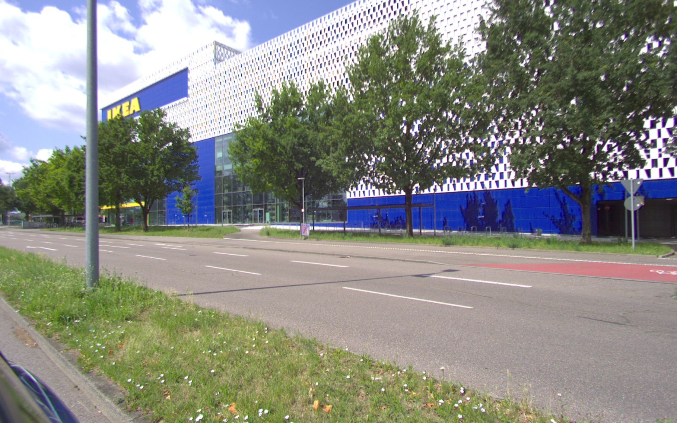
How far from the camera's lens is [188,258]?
15772mm

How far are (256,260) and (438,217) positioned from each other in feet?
93.3

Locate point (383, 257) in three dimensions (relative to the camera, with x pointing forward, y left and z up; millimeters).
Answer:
(16546, -2017, -1976)

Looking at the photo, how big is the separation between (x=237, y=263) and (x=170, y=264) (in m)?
2.27

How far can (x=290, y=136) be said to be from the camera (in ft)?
101

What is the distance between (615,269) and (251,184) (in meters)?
31.5

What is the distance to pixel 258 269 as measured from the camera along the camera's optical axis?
11835 mm

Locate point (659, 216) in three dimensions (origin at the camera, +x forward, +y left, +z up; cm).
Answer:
(3539, -3063, -45)

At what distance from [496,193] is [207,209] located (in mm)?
49017

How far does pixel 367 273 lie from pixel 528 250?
10641 millimetres

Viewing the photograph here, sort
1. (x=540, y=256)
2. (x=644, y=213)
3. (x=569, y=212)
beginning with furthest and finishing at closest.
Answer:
(x=644, y=213) → (x=569, y=212) → (x=540, y=256)

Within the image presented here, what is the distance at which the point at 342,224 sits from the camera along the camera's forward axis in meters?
48.0

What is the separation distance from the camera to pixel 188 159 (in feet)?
154

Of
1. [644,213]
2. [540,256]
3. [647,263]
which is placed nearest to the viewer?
[647,263]

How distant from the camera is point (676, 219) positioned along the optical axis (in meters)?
34.4

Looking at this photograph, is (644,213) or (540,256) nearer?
(540,256)

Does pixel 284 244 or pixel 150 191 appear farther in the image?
pixel 150 191

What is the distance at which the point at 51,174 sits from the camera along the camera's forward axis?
63.1 m

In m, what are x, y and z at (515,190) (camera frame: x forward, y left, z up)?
(35.41, -16.90, 1.93)

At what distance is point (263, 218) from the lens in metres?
57.4

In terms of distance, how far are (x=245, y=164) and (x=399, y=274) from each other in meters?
26.5

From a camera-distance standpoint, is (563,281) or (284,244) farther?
(284,244)

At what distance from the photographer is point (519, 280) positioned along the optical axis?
1004 centimetres
